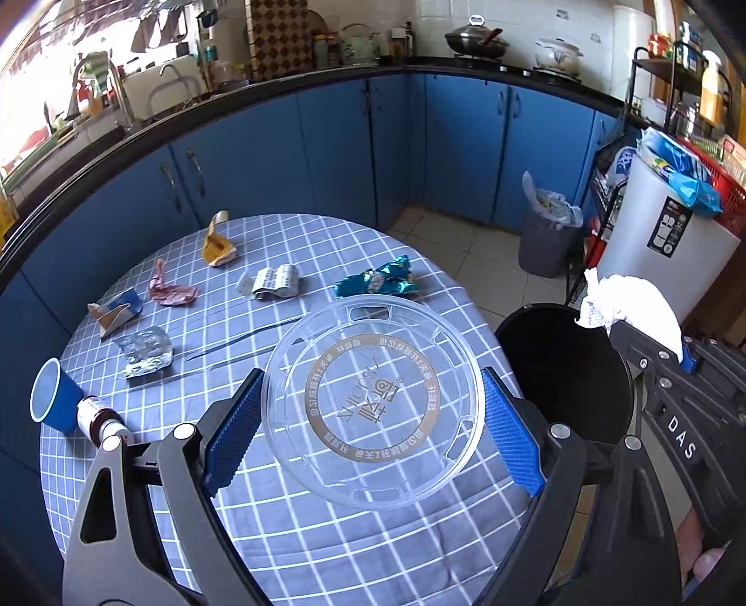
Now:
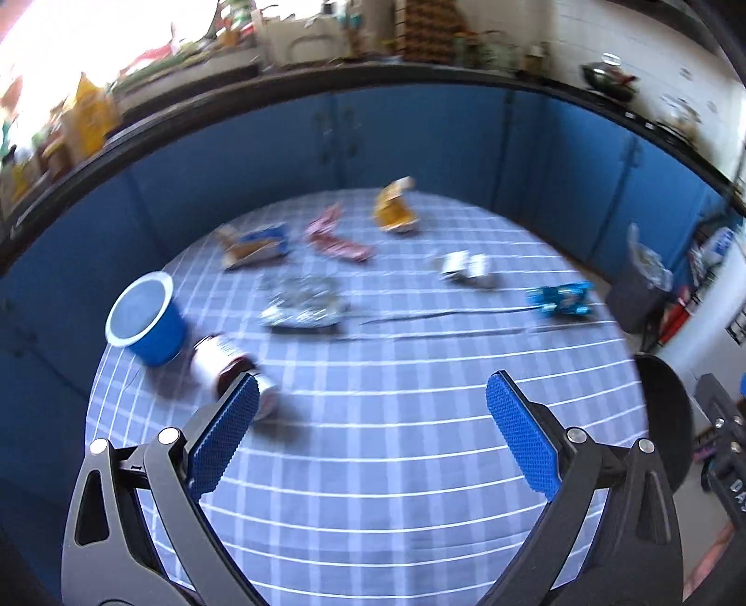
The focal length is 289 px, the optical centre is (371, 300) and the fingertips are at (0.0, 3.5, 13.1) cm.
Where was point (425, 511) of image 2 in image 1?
[247, 521]
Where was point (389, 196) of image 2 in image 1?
[209, 234]
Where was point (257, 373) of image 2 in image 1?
[113, 420]
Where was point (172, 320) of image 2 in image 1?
[69, 392]
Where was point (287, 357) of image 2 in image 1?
[142, 403]
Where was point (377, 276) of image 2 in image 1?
[203, 312]
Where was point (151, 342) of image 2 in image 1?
[56, 414]
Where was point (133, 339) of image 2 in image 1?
[44, 415]
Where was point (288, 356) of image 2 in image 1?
[142, 402]
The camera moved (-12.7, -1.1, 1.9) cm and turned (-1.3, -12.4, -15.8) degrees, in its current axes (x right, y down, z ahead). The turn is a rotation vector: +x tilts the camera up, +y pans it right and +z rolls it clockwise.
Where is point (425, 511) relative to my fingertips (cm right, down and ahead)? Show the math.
Match in image 1: (247, 521)
Lens distortion: too large to triangulate
Depth by eye ≈ 15.0 cm
Right of the camera ≈ 3.6 cm
Down from the camera ≈ 13.8 cm
From the fingertips = (right, down, depth) - fingertips = (3.6, 13.8, 15.0) - (0.0, 3.5, 13.1) = (3.6, 10.3, 1.9) cm
Between the fingers? no
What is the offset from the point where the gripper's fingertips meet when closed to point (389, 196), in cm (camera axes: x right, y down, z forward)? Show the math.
Match in image 1: (209, 234)
Lens distortion: too large to triangulate
Depth by eye ≈ 33.8 cm
Right of the camera ≈ 2.1 cm
Down from the camera ≈ -12.8 cm
From the fingertips = (right, down, depth) - fingertips = (2.1, -12.8, 33.8) - (0.0, 3.5, 13.1) = (2.1, -16.3, 20.7) cm
Between the fingers? no
